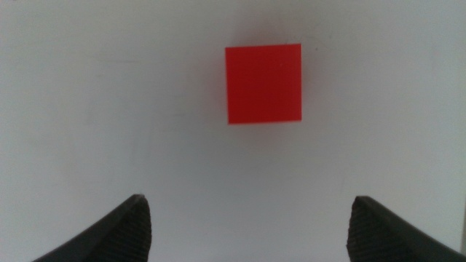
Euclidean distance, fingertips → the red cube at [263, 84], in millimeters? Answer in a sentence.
The Euclidean distance from the gripper fingertips to the red cube at [263, 84] is 110 mm.
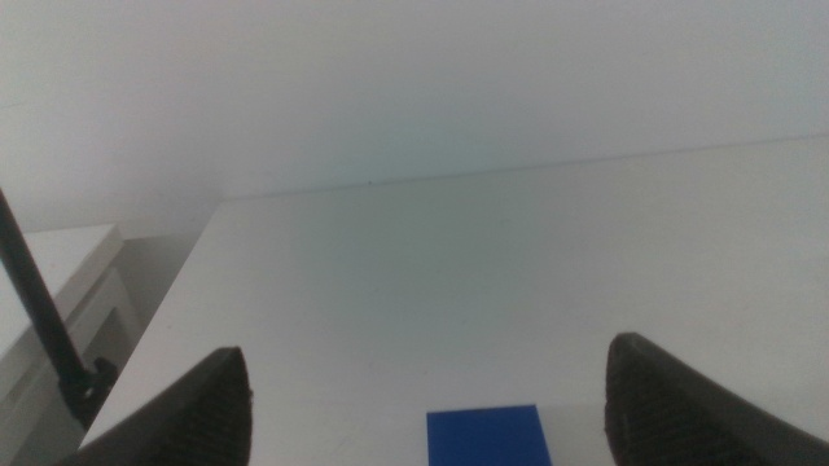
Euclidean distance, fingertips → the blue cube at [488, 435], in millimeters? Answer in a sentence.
The Euclidean distance from the gripper fingertips to the blue cube at [488, 435] is 152 mm.
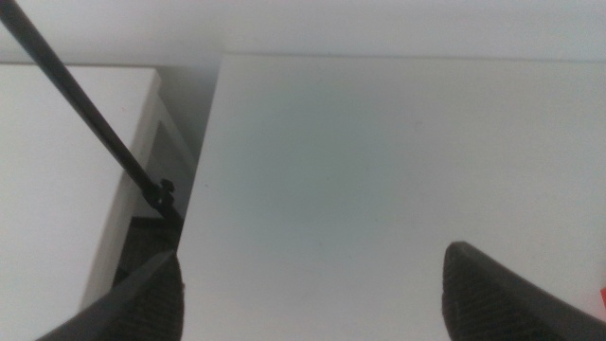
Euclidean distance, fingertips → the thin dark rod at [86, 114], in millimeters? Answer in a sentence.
The Euclidean distance from the gripper fingertips to the thin dark rod at [86, 114] is 428 mm.
